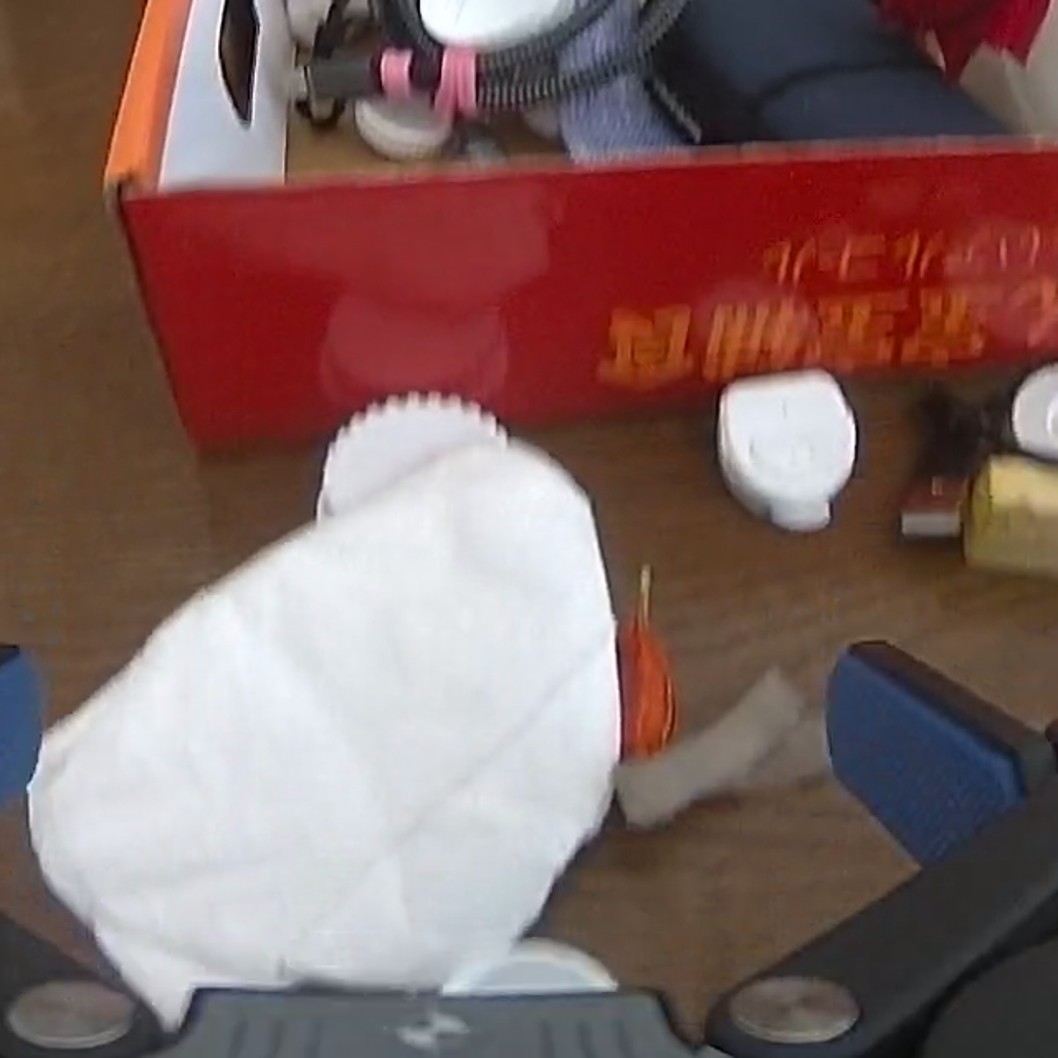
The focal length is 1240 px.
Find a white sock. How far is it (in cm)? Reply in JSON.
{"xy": [346, 736], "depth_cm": 19.6}
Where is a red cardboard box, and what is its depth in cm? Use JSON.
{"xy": [776, 257], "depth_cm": 22.6}
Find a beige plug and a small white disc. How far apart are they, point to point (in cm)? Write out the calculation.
Beige plug: pixel (1048, 516), depth ≈ 21.3 cm
Small white disc: pixel (787, 442), depth ≈ 23.9 cm
Gap in the image plane ≈ 4.8 cm
Depth gap = 23.9 - 21.3 = 2.6 cm
Distance = √(gap in the image plane² + depth gap²) = √(4.8² + 2.6²) = 5.5 cm
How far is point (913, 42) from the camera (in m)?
0.311
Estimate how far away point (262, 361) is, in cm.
24.0
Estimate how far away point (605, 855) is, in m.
0.192
